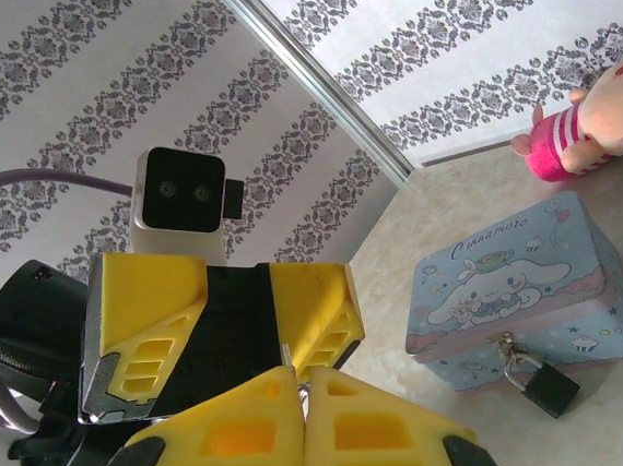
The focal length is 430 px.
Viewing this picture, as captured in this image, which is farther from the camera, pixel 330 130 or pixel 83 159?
pixel 330 130

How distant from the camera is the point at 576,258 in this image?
1.078 feet

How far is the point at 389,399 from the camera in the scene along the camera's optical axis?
7.6 cm

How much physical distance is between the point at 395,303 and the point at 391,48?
397 mm

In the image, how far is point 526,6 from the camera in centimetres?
49.6

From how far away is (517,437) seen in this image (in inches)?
13.72

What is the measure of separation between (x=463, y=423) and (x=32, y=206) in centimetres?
65.7

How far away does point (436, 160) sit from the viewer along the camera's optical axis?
822mm

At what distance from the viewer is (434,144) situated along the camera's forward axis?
0.793m

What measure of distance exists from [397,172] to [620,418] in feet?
2.100

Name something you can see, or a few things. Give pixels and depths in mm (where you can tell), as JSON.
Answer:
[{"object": "pale blue box", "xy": [515, 278], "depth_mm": 360}, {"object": "padlock", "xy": [547, 386], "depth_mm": 335}, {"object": "key", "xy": [285, 355]}]

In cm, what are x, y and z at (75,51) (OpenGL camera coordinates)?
(-38.0, 29.3, -66.7)

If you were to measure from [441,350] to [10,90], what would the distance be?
0.703 meters

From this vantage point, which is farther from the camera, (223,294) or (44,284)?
(44,284)

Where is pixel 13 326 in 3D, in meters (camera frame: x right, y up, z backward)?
(-0.188, -0.059, -0.263)

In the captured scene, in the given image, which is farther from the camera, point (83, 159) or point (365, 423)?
point (83, 159)

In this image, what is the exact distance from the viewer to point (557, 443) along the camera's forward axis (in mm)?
324

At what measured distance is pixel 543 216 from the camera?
383 millimetres
